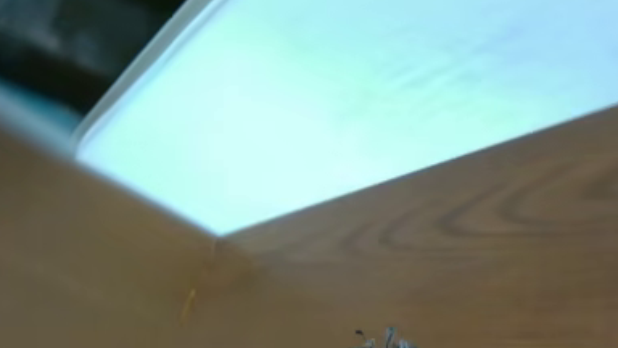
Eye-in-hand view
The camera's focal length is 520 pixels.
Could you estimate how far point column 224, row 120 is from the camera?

about 823mm

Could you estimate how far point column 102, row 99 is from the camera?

about 951mm

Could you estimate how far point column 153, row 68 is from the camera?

about 791mm

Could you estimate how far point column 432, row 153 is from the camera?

about 716mm

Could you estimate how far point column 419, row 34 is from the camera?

about 548mm

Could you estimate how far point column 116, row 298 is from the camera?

about 1114mm

